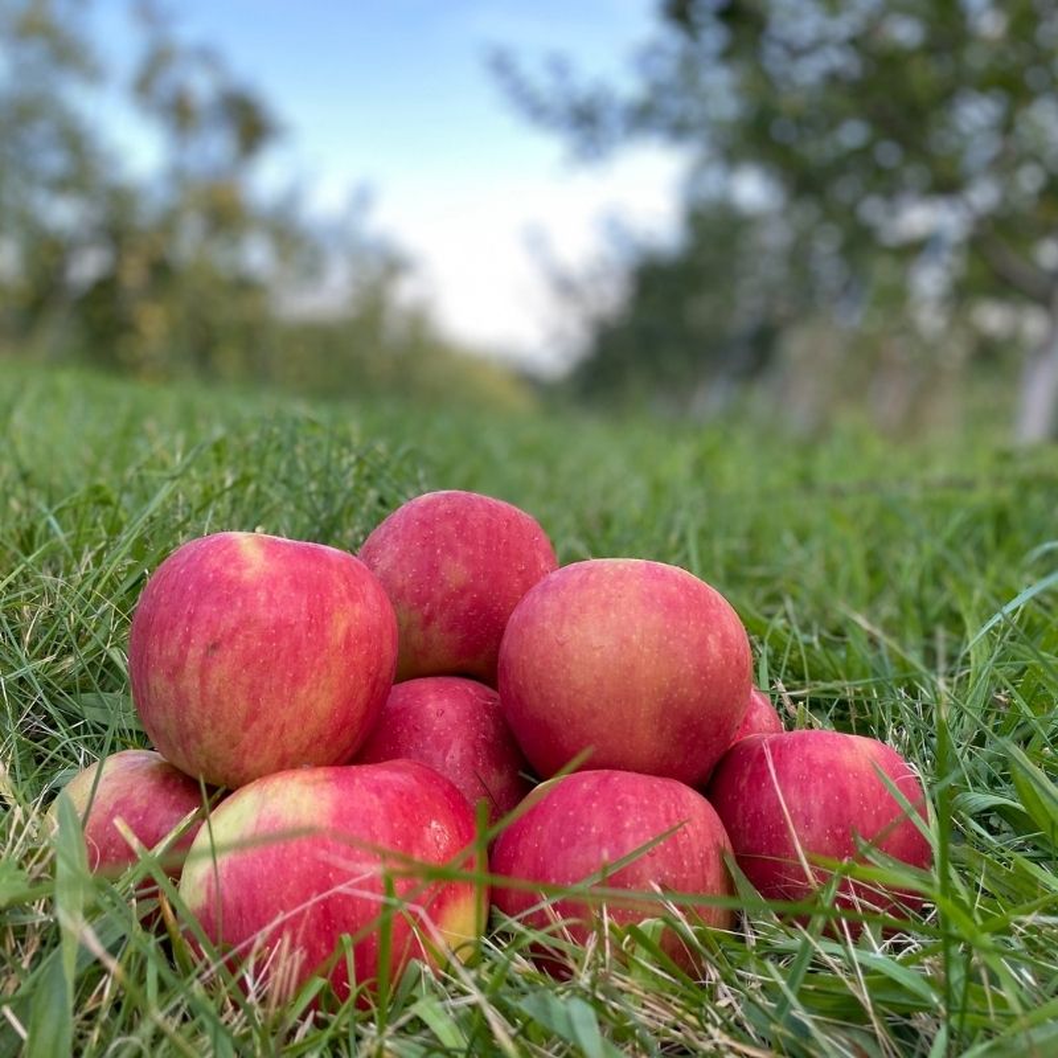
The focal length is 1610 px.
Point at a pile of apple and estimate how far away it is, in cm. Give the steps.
Position in the image: (464, 743)
Edge pixels: (87, 770), (914, 776)
Size in the image = sqrt((914 - 87)^2 + (776 - 770)^2) = 827 px
Physical size: about 24.0 cm
Distance = focal length * physical size / size in the image = 1610 * 24.0 / 827 = 46.7 cm
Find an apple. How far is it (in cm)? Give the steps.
Position in the image: (333, 874)
Edge pixels: (183, 898), (471, 853)
Size in the image = sqrt((471 - 183)^2 + (898 - 853)^2) = 291 px
Physical size: about 7.8 cm
Distance = focal length * physical size / size in the image = 1610 * 7.8 / 291 = 43.2 cm
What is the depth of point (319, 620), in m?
0.463
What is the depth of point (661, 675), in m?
0.470
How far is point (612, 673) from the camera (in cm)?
47.0
